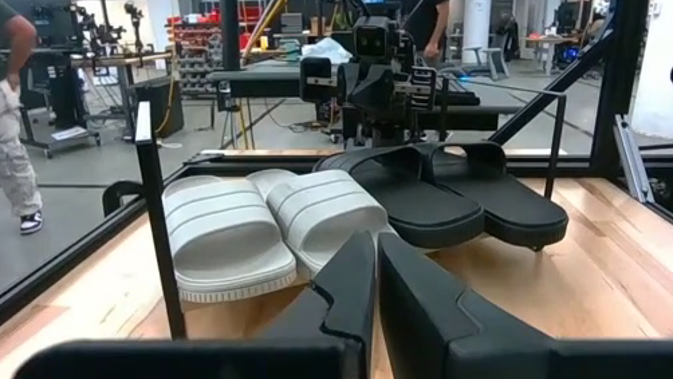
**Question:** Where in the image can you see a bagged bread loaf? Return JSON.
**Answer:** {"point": null}

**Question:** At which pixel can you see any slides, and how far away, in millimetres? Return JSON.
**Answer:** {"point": [303, 218], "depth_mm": 366}

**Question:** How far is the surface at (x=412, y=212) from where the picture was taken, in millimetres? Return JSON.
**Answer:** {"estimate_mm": 432}

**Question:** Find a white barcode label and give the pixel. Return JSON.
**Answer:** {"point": null}

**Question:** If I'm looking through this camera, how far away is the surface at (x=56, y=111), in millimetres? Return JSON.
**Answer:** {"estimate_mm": 3529}

